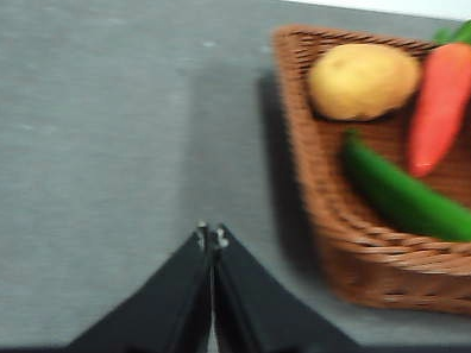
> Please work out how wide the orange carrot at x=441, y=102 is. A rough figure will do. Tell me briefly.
Maybe 0.04m.
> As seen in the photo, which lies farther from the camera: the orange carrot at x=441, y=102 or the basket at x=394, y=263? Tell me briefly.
Farther: the orange carrot
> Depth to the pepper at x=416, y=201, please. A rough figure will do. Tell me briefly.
0.31m.
